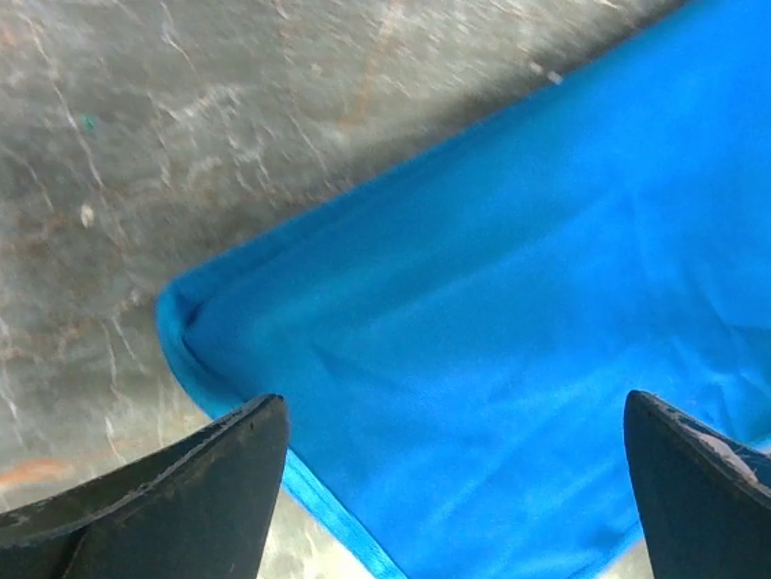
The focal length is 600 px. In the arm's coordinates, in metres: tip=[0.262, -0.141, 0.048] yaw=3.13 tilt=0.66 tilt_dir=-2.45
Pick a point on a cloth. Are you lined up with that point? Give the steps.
Cloth: at (586, 260)
Where the gripper would land if it went straight down: (395, 350)
Gap right in the image ≈ 0.070 m
Gap up in the image ≈ 0.015 m
Image right, in the arm's axes = (cos(yaw), sin(yaw)) = (cos(3.13), sin(3.13)) = (-1.000, 0.012)
Image up, in the arm's axes = (-sin(yaw), cos(yaw)) = (-0.012, -1.000)
Move = gap right * image right + gap up * image up = 0.070 * (-1.000, 0.012) + 0.015 * (-0.012, -1.000) = (-0.070, -0.014) m
Target = tip + move = (0.262, -0.141) + (-0.070, -0.014) = (0.192, -0.155) m
Distance to move = sqrt((-0.070)^2 + (-0.014)^2) = 0.071 m
Lined up (within 0.02 m)? 0.071 >= 0.02, so no
